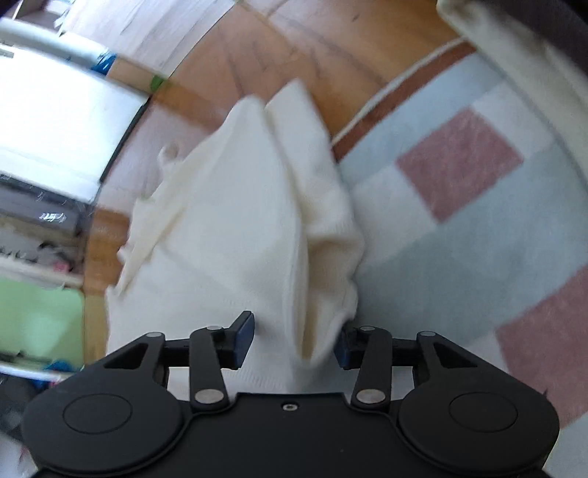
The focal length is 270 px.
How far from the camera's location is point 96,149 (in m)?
1.203

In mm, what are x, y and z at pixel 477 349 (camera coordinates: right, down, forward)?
(102, 51, 112)

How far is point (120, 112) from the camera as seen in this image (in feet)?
3.403

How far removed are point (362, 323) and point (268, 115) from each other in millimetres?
190

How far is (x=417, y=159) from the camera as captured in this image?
163 millimetres

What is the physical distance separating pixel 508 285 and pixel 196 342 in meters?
0.153

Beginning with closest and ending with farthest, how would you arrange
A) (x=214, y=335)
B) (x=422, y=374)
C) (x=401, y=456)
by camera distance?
(x=401, y=456), (x=422, y=374), (x=214, y=335)

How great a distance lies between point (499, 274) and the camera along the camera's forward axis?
113 millimetres

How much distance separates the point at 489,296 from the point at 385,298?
65 mm

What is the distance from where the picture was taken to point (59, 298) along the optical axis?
0.862 meters

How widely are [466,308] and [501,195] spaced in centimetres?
7.1

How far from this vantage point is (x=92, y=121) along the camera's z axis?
3.377 ft

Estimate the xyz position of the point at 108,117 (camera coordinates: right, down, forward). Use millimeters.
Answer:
(-904, -697, 1043)

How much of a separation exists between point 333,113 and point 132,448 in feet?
0.872

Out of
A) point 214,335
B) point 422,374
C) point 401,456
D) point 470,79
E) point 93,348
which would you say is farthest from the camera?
point 93,348

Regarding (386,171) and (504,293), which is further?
(386,171)

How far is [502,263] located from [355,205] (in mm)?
109

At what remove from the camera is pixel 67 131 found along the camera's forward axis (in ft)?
3.387

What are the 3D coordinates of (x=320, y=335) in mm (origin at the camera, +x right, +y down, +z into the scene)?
(18, 42, 136)

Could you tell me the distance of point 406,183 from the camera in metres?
0.166

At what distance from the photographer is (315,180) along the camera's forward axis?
0.562 ft

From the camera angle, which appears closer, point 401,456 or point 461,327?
point 401,456

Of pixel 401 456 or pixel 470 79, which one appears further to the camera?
pixel 470 79
